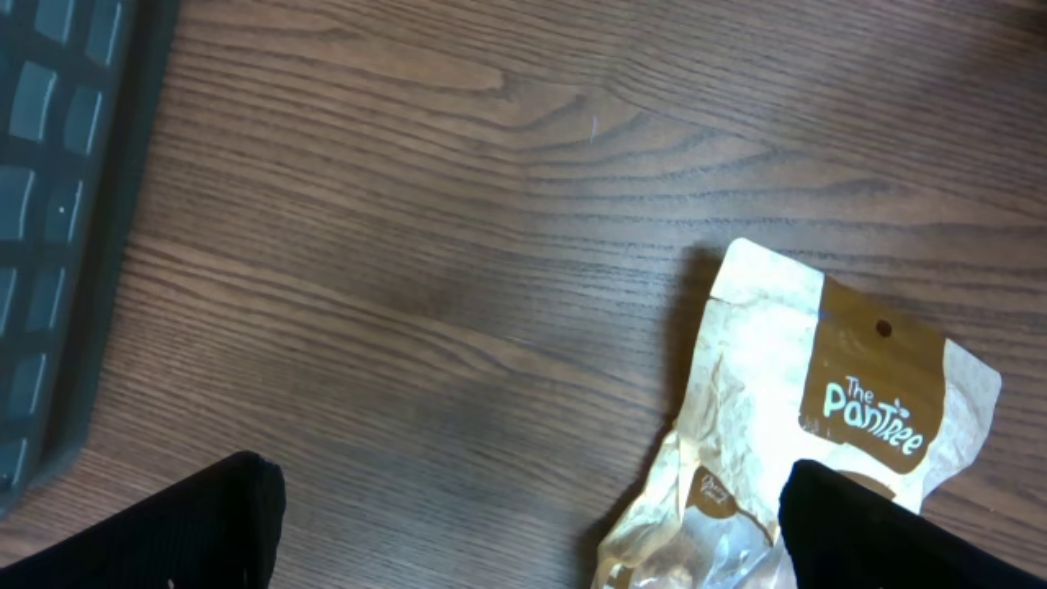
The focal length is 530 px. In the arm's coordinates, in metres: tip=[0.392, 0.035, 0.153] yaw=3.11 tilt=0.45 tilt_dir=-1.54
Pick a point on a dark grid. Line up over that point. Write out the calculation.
Dark grid: pixel (41, 256)
Going straight down, the gripper lands at: (534, 364)
Gap right in the picture ≈ -0.189 m
Gap up in the picture ≈ 0.047 m
Picture right, in the arm's axes = (cos(yaw), sin(yaw)) = (cos(3.11), sin(3.11)) = (-1.000, 0.032)
Picture up, in the arm's axes = (-sin(yaw), cos(yaw)) = (-0.032, -1.000)
Move = gap right × picture right + gap up × picture up = -0.189 × (-1.000, 0.032) + 0.047 × (-0.032, -1.000) = (0.187, -0.053) m
Goal = tip + move = (0.392, 0.035) + (0.187, -0.053) = (0.579, -0.018) m
Length of the move = √(0.187² + (-0.053)²) = 0.194 m
Lined up before moving (within 0.02 m)? 0.194 ≥ 0.02, so no
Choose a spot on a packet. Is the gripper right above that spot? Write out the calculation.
Packet: pixel (830, 383)
Going straight down, the gripper lands at: (534, 364)
Gap right in the picture ≈ 0.115 m
Gap up in the picture ≈ 0.000 m
Picture right, in the arm's axes = (cos(yaw), sin(yaw)) = (cos(3.11), sin(3.11)) = (-1.000, 0.032)
Picture up, in the arm's axes = (-sin(yaw), cos(yaw)) = (-0.032, -1.000)
Move = gap right × picture right + gap up × picture up = 0.115 × (-1.000, 0.032) + 0.000 × (-0.032, -1.000) = (-0.115, 0.004) m
Goal = tip + move = (0.392, 0.035) + (-0.115, 0.004) = (0.277, 0.039) m
Length of the move = √((-0.115)² + 0.004²) = 0.115 m
Lined up (within 0.02 m)? 0.115 ≥ 0.02, so no
